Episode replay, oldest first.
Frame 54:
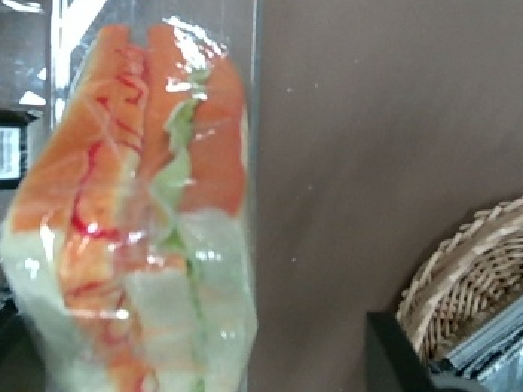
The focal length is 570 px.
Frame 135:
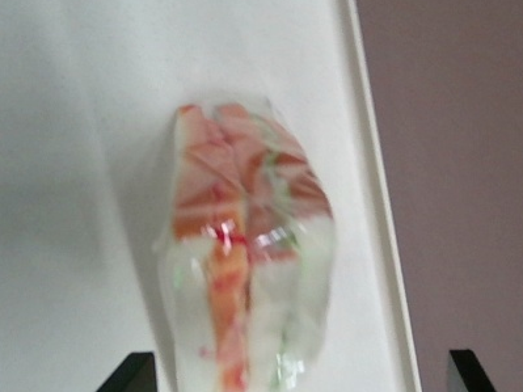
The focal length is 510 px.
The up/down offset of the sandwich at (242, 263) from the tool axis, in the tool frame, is 2.3cm up.
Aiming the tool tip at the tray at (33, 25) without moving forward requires 11.8cm left and 11.1cm up.
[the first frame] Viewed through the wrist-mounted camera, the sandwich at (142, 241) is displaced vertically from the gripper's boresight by 3.6cm up.
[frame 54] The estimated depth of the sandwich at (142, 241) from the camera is 11.2cm.
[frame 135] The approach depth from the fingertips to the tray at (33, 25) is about 6.9cm.
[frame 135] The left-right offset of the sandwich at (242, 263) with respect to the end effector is 2.3cm left.
